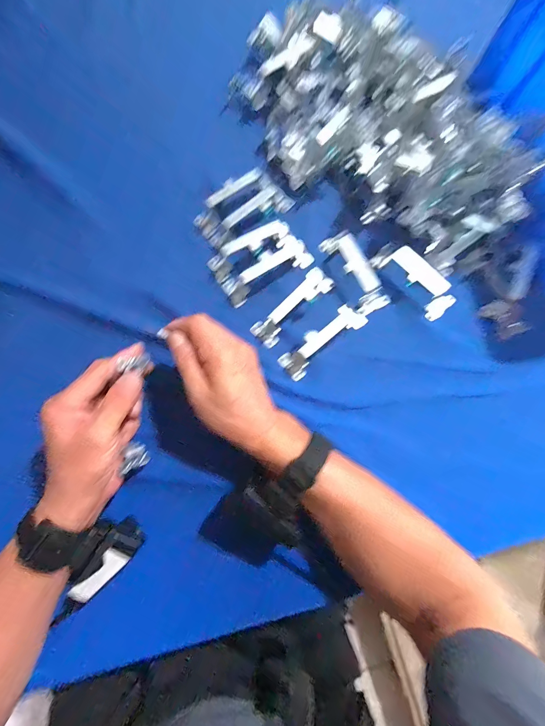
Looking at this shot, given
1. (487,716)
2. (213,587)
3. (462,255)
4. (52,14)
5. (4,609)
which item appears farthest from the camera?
(52,14)

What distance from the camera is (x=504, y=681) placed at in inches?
7.82

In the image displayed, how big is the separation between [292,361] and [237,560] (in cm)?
23.3

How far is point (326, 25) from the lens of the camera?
0.384 metres

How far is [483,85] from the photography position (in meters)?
0.403

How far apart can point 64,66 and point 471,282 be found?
722 millimetres

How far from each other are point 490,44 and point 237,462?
0.605m

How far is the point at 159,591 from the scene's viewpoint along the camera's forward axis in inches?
13.25

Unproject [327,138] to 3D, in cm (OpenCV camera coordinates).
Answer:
(6.4, -25.9, 36.6)

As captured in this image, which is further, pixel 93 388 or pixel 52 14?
pixel 52 14

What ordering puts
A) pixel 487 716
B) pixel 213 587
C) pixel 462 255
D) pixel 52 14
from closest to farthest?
pixel 487 716 → pixel 213 587 → pixel 462 255 → pixel 52 14

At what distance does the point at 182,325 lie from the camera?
0.959ft

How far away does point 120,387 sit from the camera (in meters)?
0.278

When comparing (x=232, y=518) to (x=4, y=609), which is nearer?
(x=4, y=609)

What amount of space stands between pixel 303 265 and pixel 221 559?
354 millimetres

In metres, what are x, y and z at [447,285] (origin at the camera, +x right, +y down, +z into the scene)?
(0.195, -0.086, 0.353)

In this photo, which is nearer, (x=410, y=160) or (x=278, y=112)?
(x=410, y=160)

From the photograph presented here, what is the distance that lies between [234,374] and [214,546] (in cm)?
22.0

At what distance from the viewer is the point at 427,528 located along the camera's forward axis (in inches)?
10.85

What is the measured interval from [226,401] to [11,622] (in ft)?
0.813

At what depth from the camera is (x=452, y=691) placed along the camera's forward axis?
0.673ft

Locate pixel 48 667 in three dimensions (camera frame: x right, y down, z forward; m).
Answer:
(-0.203, 0.275, 0.286)

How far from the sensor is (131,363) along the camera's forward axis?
0.949ft
